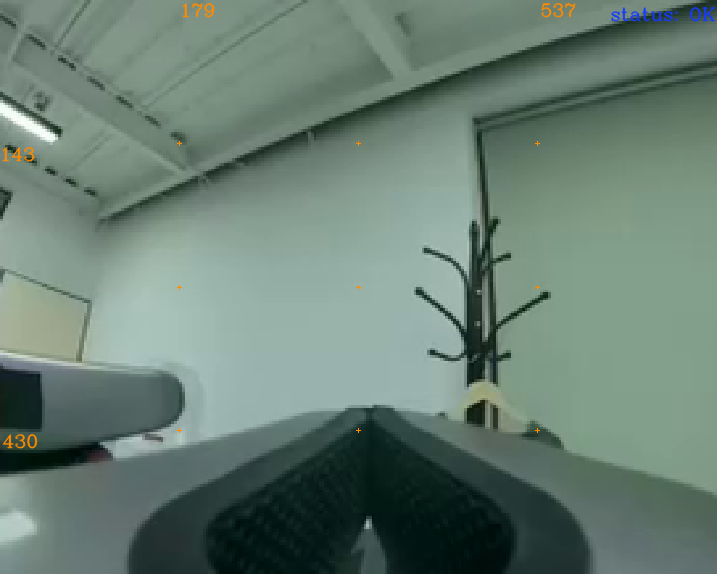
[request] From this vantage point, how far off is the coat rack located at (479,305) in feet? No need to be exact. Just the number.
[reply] 4
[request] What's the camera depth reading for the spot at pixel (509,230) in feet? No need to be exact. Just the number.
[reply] 5
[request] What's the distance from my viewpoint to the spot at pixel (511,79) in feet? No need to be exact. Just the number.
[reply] 5
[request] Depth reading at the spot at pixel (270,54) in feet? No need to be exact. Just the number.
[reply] 6
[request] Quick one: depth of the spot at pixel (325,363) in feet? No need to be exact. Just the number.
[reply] 6
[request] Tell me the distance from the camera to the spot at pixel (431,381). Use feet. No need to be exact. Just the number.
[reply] 5
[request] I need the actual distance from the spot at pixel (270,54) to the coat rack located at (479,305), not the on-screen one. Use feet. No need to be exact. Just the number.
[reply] 6
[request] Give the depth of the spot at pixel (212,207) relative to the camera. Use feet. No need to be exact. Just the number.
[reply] 9
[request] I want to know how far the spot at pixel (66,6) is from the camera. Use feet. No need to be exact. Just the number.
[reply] 5
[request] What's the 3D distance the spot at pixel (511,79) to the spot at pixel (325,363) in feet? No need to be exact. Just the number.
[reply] 5
